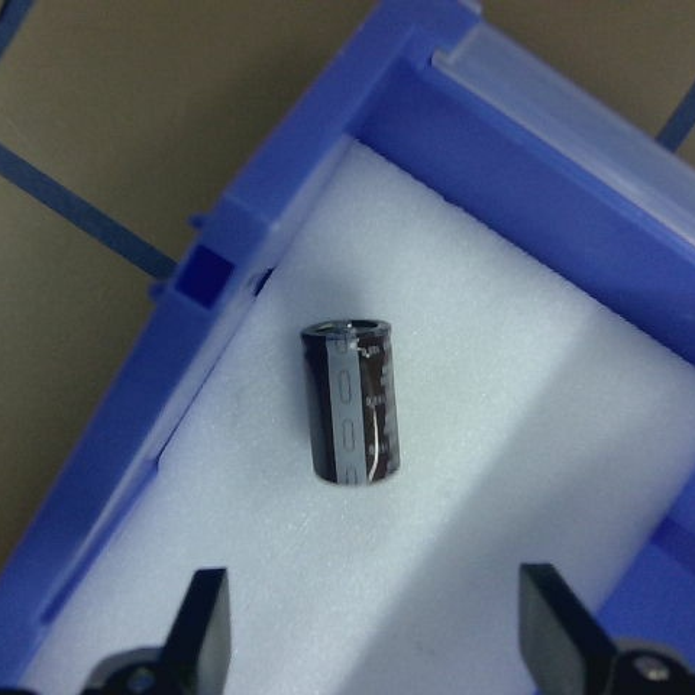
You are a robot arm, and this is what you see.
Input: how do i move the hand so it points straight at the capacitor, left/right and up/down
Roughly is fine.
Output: Left 0 cm; up 5 cm.
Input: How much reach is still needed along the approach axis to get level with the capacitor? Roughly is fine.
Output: 7 cm.
